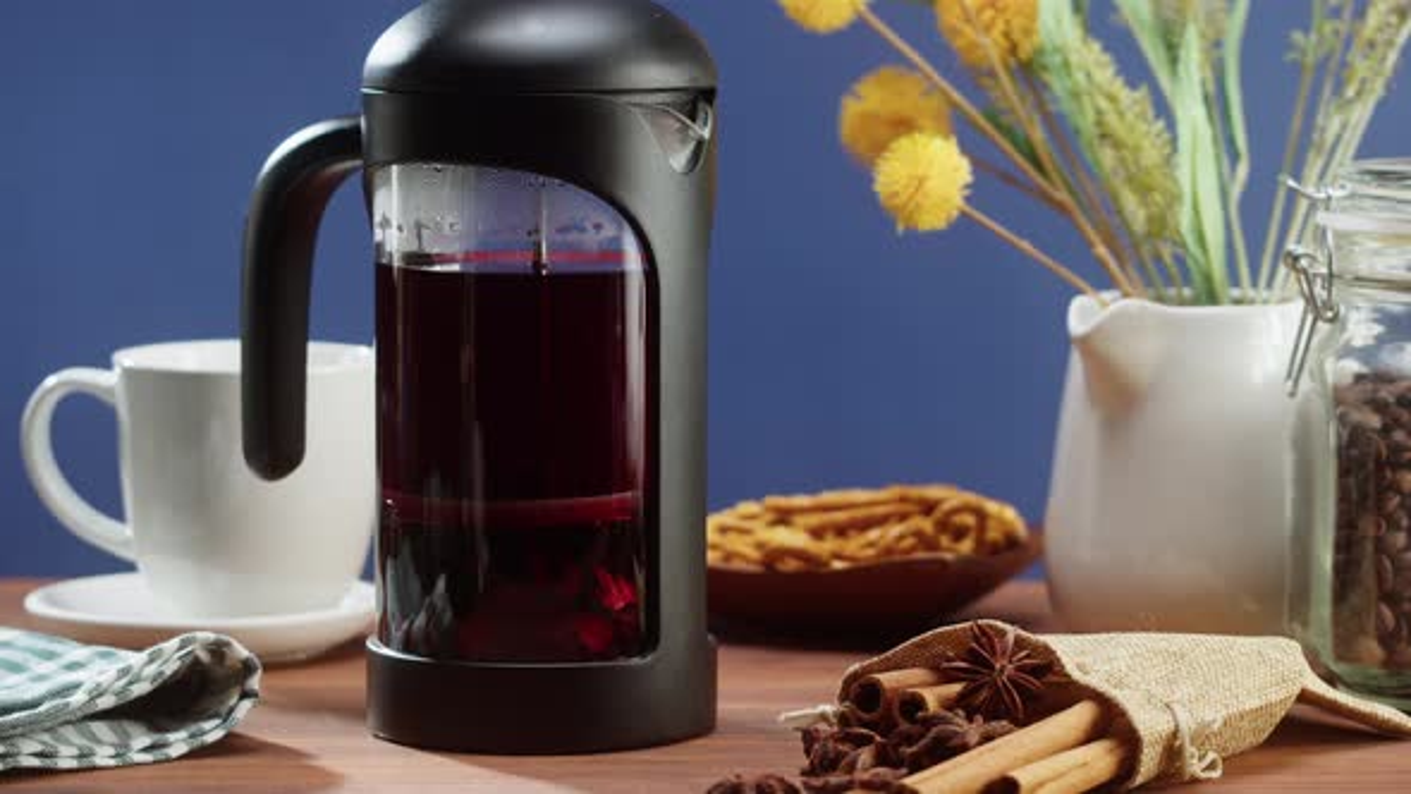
* **the white ceramic mug at pixel [214, 484] depth from viewpoint:** 115.5 cm.
* **the wooden bowl at pixel [864, 591] depth (from camera):** 116.8 cm.
* **line length point [1141, 173] to the white saucer at pixel [151, 625]:** 32.5 cm.
* **distance between the white ceramic mug at pixel [214, 484] and the wooden bowl at pixel [864, 591]:** 19.8 cm.
* **distance camera to the white ceramic pitcher at pixel [1173, 469]:** 114.4 cm.
* **depth order point [1141, 173] vs the star anise at pixel [950, 737] - farther:** Point [1141, 173].
* **the white saucer at pixel [151, 625] camera range:** 115.3 cm.
